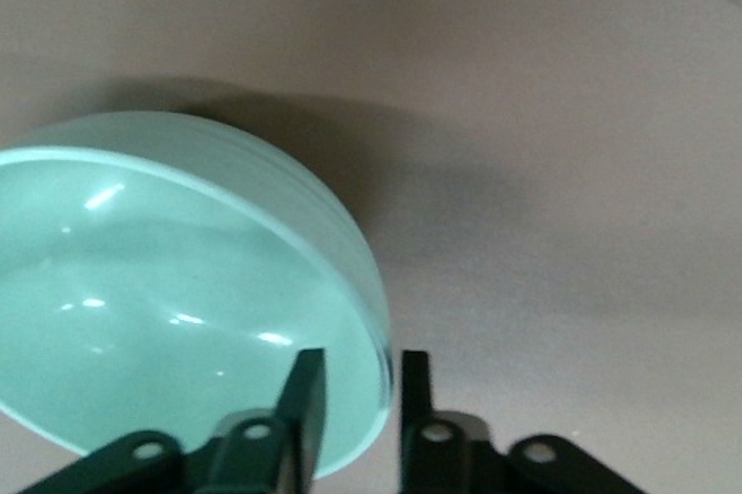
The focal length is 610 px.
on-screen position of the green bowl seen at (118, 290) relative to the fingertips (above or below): above
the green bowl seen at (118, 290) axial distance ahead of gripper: 0.042 m
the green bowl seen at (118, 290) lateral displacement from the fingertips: 0.085 m to the left
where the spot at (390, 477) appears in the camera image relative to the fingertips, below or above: below
